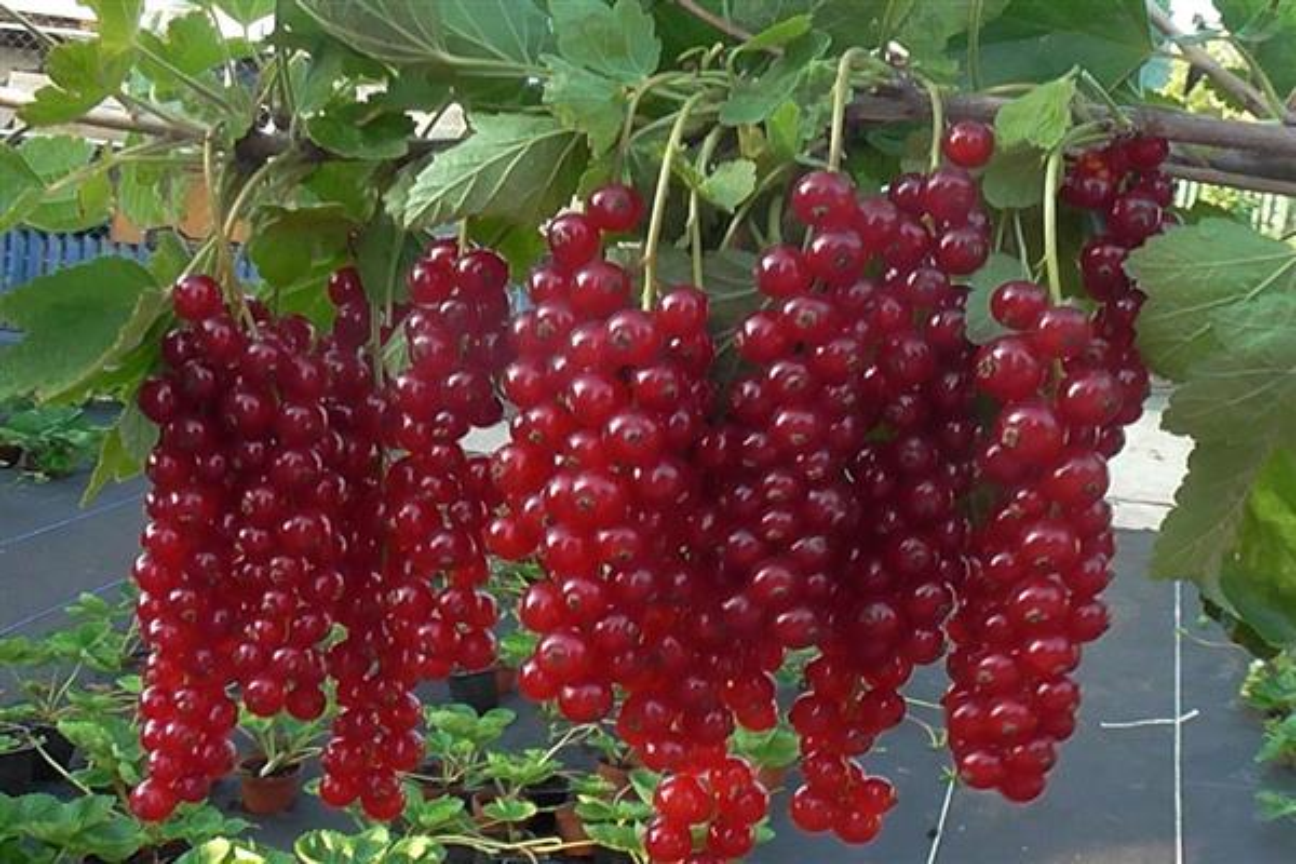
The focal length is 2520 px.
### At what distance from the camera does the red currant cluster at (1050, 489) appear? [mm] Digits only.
682

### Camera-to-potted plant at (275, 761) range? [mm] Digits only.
3084

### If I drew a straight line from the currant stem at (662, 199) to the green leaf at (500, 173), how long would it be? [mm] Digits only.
75

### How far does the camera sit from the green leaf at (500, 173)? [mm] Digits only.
741

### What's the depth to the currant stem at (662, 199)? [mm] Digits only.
684

